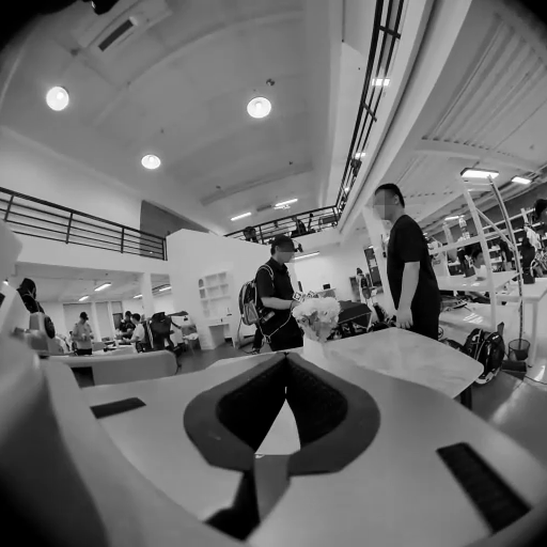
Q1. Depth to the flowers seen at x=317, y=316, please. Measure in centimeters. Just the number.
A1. 48.3

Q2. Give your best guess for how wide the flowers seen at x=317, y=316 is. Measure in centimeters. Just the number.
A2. 12.9

